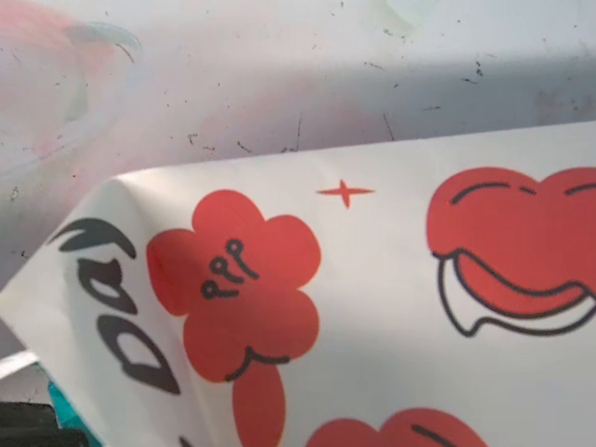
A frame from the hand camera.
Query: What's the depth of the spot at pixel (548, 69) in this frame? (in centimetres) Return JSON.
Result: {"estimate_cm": 32.4}
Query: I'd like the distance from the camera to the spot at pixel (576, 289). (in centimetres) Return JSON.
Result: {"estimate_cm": 13.5}
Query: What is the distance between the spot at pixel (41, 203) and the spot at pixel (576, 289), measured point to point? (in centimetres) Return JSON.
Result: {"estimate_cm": 26.4}
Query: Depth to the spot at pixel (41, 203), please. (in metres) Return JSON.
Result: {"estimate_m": 0.294}
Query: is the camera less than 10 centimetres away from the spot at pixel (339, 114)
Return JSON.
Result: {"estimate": false}
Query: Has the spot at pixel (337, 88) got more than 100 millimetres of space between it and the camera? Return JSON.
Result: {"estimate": true}
